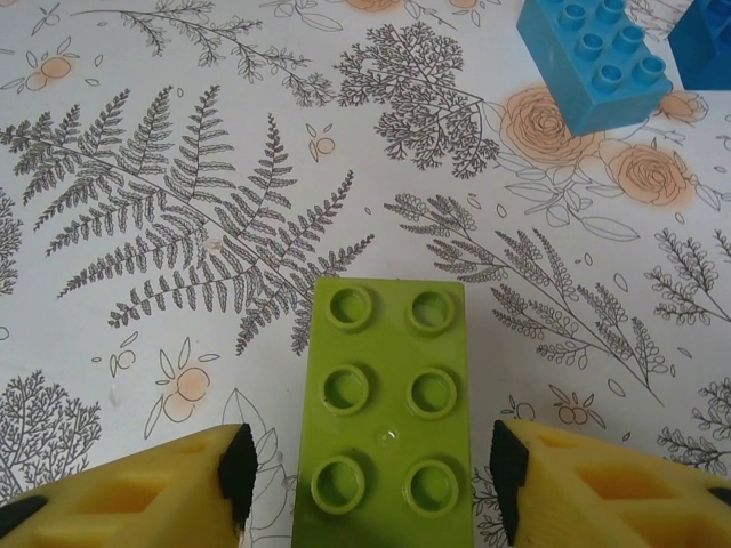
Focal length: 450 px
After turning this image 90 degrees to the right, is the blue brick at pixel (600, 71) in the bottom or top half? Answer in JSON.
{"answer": "bottom"}
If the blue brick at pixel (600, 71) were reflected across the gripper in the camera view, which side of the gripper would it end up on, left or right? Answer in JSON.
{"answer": "left"}
